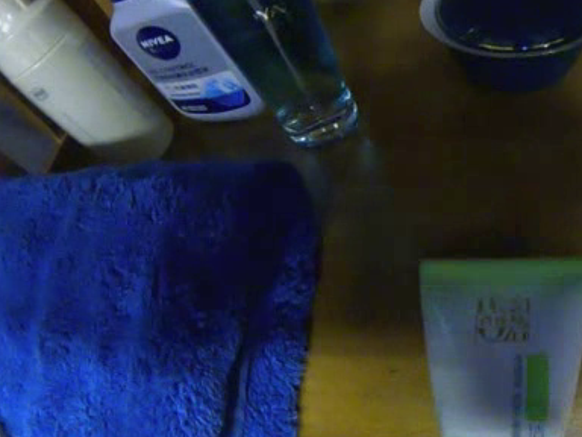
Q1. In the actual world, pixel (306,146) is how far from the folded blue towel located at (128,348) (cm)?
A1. approx. 13.4 cm

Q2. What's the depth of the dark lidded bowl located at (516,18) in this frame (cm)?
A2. approx. 15.7 cm

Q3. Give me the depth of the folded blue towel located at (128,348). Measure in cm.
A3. approx. 14.4 cm

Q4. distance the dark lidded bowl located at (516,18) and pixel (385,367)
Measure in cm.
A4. approx. 15.4 cm

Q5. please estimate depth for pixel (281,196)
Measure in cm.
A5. approx. 17.8 cm

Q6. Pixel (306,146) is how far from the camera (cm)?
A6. approx. 23.3 cm

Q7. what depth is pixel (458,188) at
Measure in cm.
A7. approx. 19.0 cm

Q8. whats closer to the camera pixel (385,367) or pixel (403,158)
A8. pixel (385,367)

